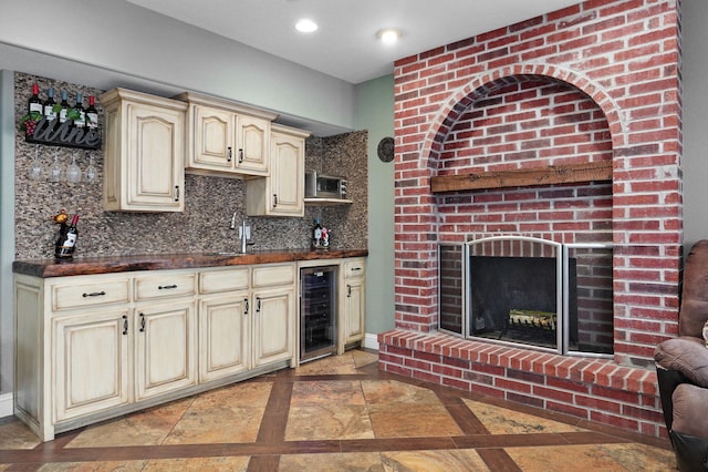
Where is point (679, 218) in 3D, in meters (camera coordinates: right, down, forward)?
(1.84, -0.10, 2.62)

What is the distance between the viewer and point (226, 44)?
135 inches

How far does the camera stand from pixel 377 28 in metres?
3.24

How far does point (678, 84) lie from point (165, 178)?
10.8ft

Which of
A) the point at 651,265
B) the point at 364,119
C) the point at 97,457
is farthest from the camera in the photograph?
the point at 364,119

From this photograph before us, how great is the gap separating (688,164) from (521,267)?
1158mm

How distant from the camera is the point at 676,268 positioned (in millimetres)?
2572

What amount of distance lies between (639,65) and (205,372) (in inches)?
130

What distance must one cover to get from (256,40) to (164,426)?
8.82 ft

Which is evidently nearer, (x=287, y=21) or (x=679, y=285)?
(x=679, y=285)

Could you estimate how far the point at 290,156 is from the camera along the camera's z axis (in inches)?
164

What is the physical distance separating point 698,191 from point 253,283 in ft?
9.56

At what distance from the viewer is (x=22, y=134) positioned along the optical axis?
9.49ft

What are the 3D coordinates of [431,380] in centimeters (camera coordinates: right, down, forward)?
(57, 106, 339)

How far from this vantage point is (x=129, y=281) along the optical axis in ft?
8.95

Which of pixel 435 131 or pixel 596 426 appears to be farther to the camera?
pixel 435 131

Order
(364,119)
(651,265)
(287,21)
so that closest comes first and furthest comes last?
(651,265) < (287,21) < (364,119)

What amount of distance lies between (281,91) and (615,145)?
248 cm

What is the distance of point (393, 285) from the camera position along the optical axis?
4.18 metres

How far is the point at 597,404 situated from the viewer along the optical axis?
2660 mm

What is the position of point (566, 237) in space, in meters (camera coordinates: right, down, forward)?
(1.41, 0.01, 3.07)

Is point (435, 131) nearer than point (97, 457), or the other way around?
point (97, 457)

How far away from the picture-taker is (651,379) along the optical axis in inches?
97.8
